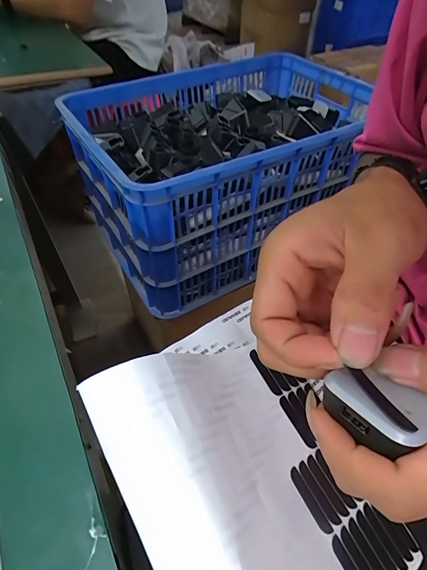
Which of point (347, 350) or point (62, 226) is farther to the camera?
point (62, 226)

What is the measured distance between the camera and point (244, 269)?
2.352 feet

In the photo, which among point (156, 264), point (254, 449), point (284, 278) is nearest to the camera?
point (284, 278)

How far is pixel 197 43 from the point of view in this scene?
1667mm

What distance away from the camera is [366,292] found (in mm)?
142

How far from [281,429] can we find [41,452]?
0.154m

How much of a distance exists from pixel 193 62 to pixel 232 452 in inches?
77.08

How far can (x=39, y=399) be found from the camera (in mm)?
235

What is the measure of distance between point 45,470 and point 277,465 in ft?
0.463

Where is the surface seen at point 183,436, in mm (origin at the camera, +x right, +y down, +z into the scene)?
(-15, 75, 169)

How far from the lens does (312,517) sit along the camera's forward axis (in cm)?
19.5

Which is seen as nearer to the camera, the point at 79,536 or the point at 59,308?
the point at 79,536

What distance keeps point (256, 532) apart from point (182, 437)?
5.6 centimetres

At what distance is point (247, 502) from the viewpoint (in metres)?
0.171

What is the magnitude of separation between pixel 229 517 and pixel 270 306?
9.9 cm

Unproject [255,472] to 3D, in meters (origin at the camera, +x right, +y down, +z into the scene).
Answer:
(0.024, 0.105, 0.191)

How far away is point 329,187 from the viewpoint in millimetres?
677

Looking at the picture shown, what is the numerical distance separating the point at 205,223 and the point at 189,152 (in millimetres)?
136

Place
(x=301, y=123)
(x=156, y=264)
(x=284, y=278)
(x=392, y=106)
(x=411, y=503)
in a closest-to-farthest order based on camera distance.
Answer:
(x=411, y=503)
(x=284, y=278)
(x=392, y=106)
(x=156, y=264)
(x=301, y=123)

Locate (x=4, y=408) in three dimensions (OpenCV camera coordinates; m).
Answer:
(-0.141, 0.083, 0.230)

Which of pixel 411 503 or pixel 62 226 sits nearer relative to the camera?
pixel 411 503

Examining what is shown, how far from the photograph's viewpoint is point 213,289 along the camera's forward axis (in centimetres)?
69.8

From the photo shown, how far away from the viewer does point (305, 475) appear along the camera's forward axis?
0.698ft
